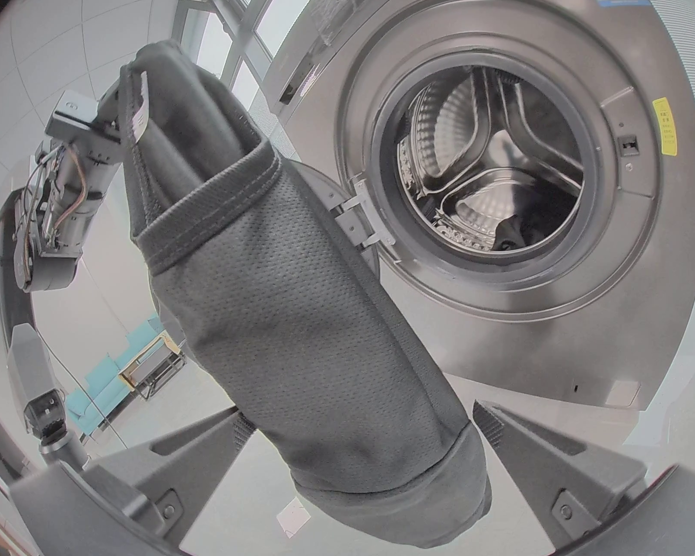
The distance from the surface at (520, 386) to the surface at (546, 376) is eight centimetres.
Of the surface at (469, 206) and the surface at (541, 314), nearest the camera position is the surface at (541, 314).
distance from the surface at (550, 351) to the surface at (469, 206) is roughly forty-one centimetres
